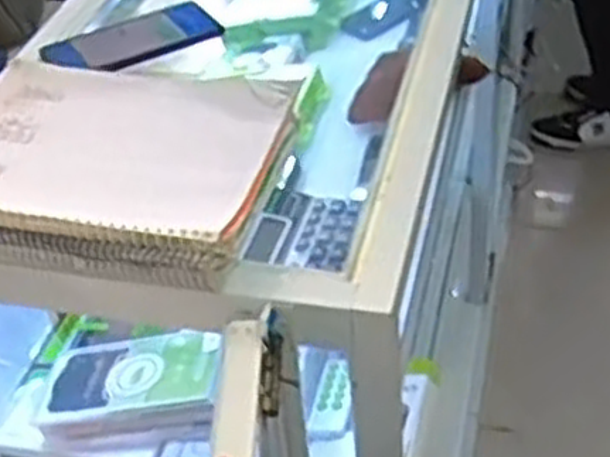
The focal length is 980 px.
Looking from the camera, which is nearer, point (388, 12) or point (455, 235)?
point (455, 235)

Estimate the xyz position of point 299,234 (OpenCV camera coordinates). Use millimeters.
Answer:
(-6, 6, 1034)

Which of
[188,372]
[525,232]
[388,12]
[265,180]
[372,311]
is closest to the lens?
[372,311]

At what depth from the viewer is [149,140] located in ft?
2.430

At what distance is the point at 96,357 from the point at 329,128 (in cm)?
45.7

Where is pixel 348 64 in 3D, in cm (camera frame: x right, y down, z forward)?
(5.9, -22.3, 133.1)

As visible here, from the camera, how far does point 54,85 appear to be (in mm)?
806

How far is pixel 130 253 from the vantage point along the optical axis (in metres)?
0.639

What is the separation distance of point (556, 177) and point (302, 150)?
1.510 meters

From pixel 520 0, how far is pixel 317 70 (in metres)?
0.974

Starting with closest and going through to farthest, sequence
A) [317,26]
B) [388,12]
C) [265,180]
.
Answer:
1. [265,180]
2. [317,26]
3. [388,12]

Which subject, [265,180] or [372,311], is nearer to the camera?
[372,311]

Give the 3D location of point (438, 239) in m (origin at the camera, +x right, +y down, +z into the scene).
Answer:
(0.196, 0.016, 1.471)

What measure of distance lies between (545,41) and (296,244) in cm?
152.0

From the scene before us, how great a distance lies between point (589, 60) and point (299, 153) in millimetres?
1606

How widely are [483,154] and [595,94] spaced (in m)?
1.268

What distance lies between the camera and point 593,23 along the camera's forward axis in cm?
250.5

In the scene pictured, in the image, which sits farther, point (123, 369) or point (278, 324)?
point (123, 369)

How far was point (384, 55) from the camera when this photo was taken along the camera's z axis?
1278 millimetres

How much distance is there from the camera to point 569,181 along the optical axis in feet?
8.327

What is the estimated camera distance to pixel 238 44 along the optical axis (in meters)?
1.473

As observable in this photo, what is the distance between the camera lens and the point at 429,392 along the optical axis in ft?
3.792

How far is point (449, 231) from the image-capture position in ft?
4.872
